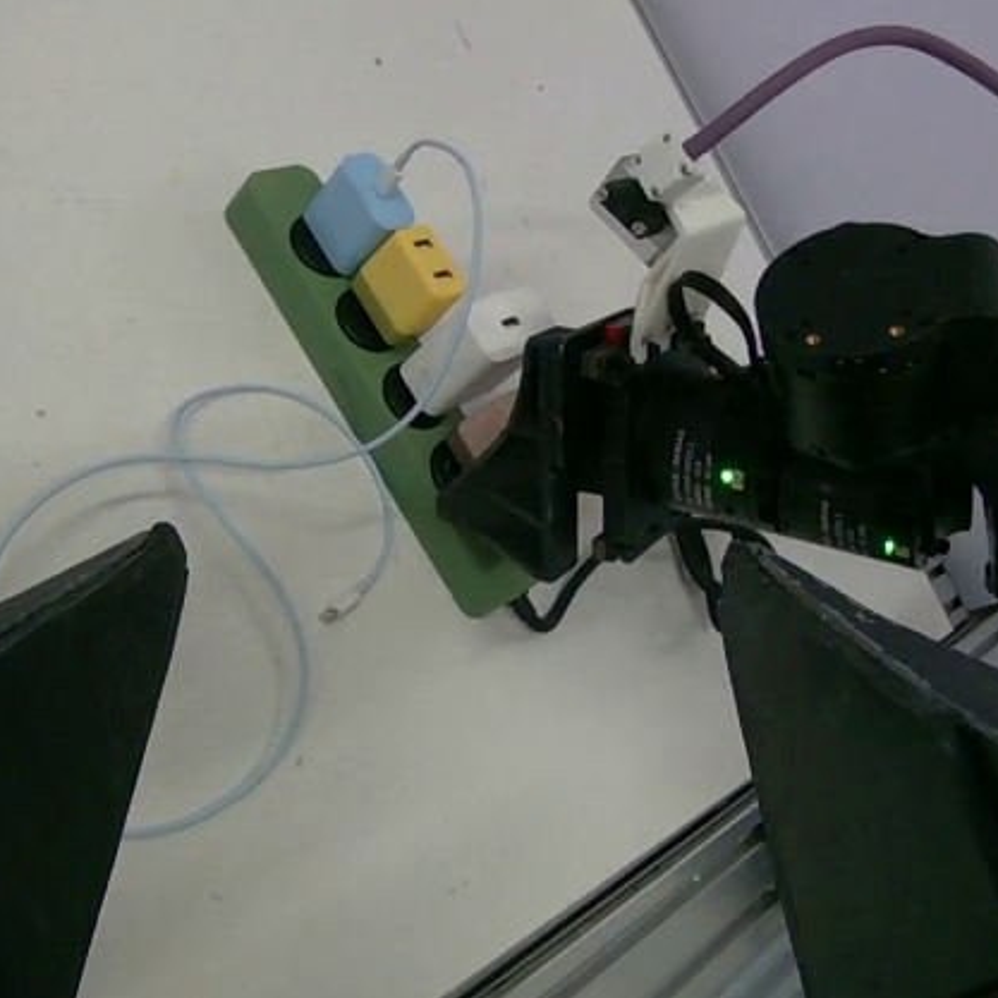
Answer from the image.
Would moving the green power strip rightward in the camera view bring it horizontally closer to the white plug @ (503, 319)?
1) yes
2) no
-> 1)
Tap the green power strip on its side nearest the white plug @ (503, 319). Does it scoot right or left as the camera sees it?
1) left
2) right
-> 1)
